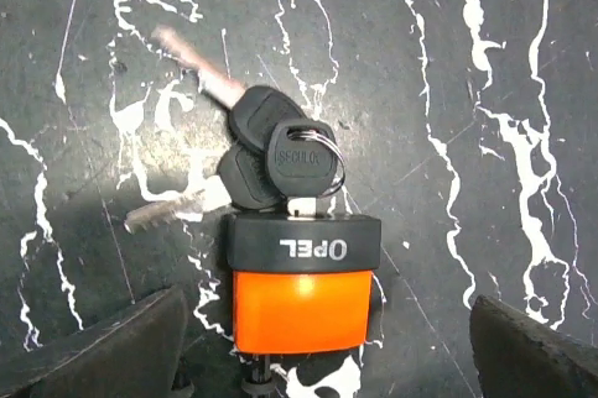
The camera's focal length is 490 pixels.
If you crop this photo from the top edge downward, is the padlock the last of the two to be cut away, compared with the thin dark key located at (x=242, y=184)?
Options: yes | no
yes
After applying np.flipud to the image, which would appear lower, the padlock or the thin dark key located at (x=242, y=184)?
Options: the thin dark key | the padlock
the thin dark key
